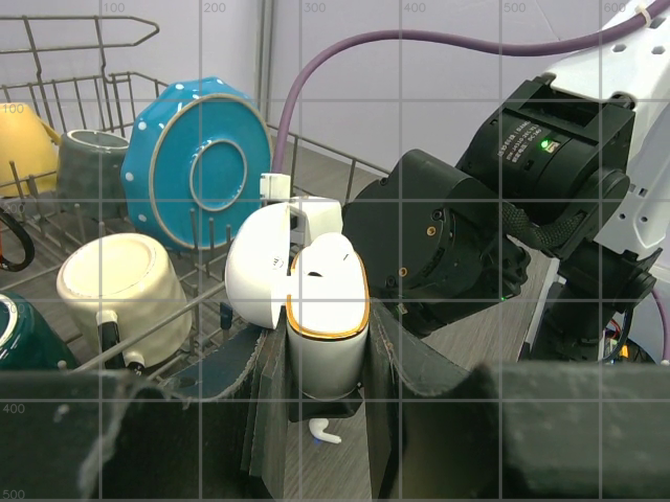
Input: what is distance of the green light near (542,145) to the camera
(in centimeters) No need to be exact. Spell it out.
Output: Twenty-two centimetres
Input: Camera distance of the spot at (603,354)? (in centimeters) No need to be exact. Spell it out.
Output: Fifty centimetres
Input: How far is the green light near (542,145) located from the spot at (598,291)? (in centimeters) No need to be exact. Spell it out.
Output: Thirty centimetres
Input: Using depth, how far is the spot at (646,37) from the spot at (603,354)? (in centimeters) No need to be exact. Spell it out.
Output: Forty centimetres
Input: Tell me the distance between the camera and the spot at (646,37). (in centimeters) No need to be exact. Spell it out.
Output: Twenty-two centimetres
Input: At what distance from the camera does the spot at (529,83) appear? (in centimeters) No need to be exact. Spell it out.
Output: Twenty-four centimetres
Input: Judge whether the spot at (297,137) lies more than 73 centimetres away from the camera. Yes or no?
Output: No
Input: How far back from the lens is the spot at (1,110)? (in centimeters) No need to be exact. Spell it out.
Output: Forty-eight centimetres
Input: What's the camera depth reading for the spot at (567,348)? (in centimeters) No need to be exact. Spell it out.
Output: Forty-eight centimetres
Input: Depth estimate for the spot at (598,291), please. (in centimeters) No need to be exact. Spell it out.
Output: Forty-four centimetres
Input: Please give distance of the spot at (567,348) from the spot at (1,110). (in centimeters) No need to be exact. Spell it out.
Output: Seventy-three centimetres
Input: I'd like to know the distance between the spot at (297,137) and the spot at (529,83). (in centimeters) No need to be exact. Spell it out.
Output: Thirty-one centimetres
